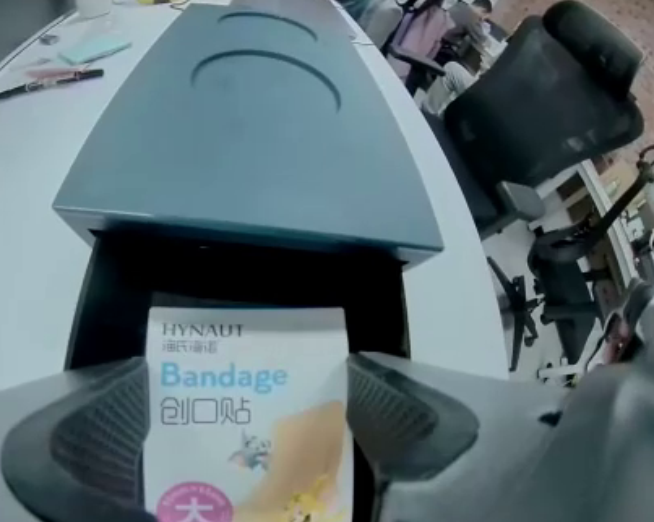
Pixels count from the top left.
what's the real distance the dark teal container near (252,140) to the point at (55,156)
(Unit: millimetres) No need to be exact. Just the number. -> 175
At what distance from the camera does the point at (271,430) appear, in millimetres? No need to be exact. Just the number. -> 82
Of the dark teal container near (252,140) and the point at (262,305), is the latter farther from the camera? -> yes
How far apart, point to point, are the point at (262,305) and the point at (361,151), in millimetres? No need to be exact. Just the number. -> 83
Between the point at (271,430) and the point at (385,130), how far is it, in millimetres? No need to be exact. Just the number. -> 145
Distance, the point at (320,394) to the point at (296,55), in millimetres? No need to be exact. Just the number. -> 185
